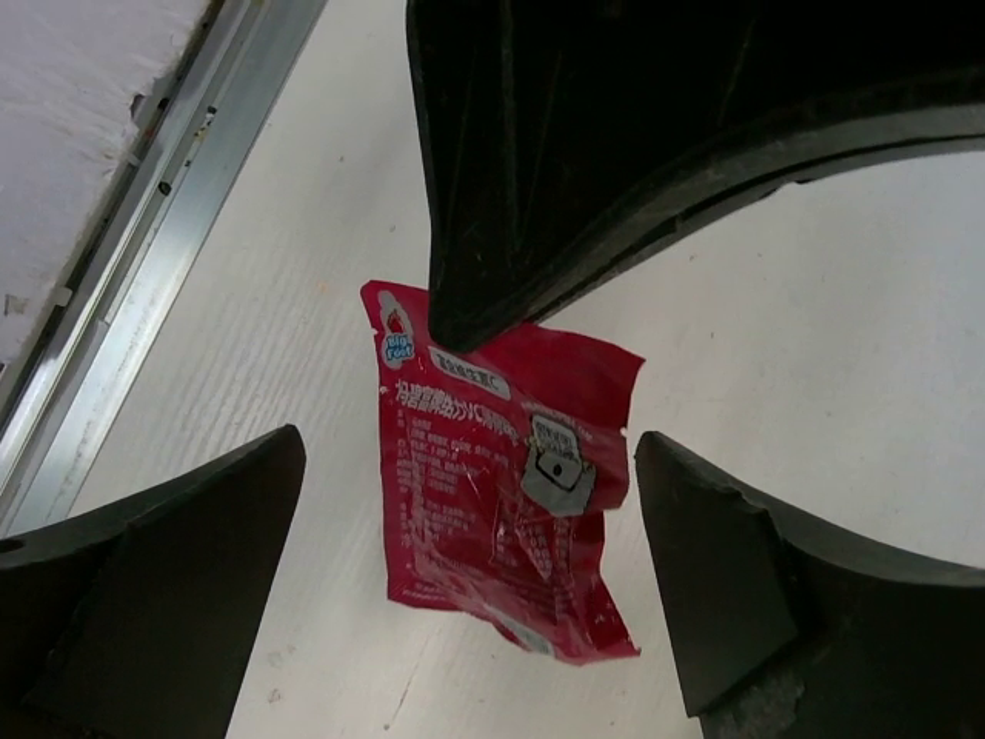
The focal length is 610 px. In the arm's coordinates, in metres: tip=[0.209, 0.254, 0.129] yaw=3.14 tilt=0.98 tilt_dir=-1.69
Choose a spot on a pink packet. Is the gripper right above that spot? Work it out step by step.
Pink packet: at (504, 465)
Going straight down, the gripper lands at: (463, 444)
Error right in the image: about 0.009 m
Error up in the image: about -0.005 m
Image right, in the arm's axes = (cos(yaw), sin(yaw)) = (cos(3.14), sin(3.14)) = (-1.000, 0.002)
Image up, in the arm's axes = (-sin(yaw), cos(yaw)) = (-0.002, -1.000)
Move = error right * image right + error up * image up = 0.009 * (-1.000, 0.002) + (-0.005) * (-0.002, -1.000) = (-0.009, 0.005) m
Target = tip + move = (0.209, 0.254) + (-0.009, 0.005) = (0.200, 0.259) m
Distance to move = sqrt((-0.009)^2 + 0.005^2) = 0.010 m
Lined up (within 0.02 m)? 0.010 < 0.02, so yes
